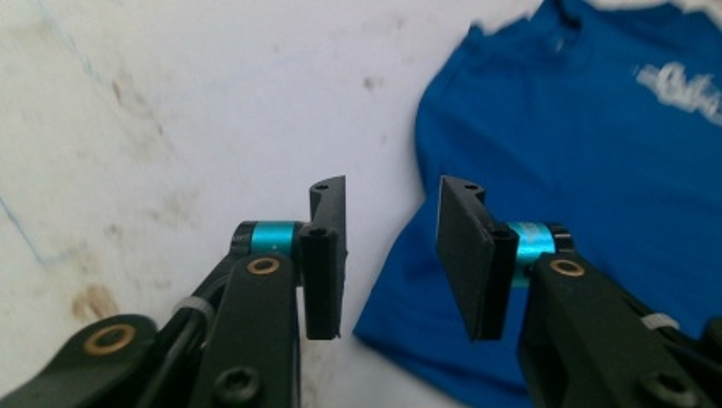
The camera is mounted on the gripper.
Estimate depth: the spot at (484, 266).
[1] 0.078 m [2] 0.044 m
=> [1] 0.078 m
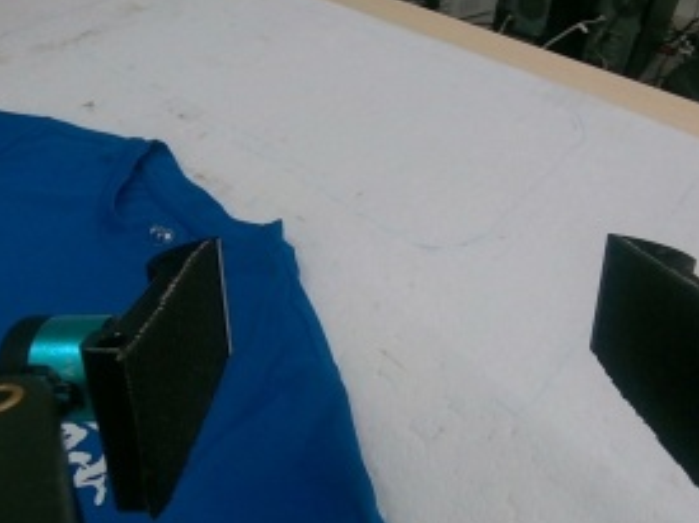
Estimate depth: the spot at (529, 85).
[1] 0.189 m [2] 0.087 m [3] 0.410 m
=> [3] 0.410 m
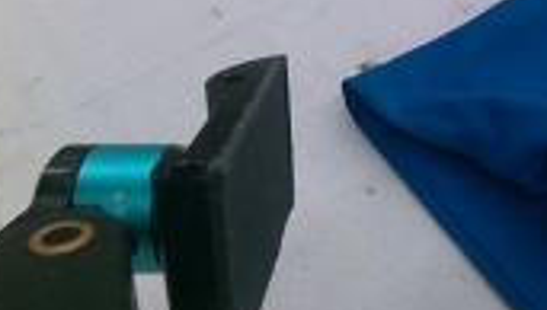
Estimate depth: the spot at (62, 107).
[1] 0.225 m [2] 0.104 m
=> [1] 0.225 m
